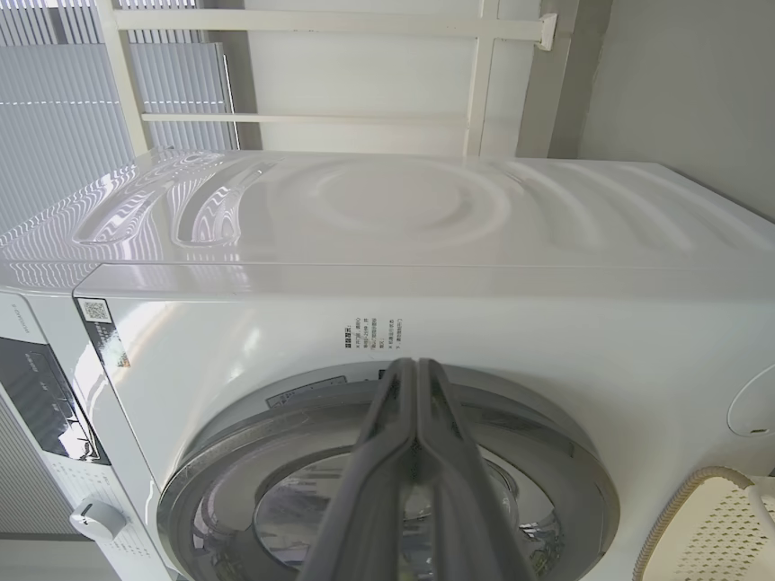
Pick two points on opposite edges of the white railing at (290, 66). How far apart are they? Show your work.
Physical span ≈ 75.1 cm
Endpoints: (111, 66), (490, 66)
Apparent span = 490 − 111 = 379 px
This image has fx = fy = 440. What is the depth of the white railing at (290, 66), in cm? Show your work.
Depth = focal length × physical span ÷ apparent span = 440 × 75.1 ÷ 379 = 87.2 cm
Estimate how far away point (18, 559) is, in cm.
170.1
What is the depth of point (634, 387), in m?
0.383
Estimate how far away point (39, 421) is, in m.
0.378
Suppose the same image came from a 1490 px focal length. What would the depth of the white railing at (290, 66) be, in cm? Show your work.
Depth = focal length × physical span ÷ apparent span = 1490 × 75.1 ÷ 379 = 295.2 cm
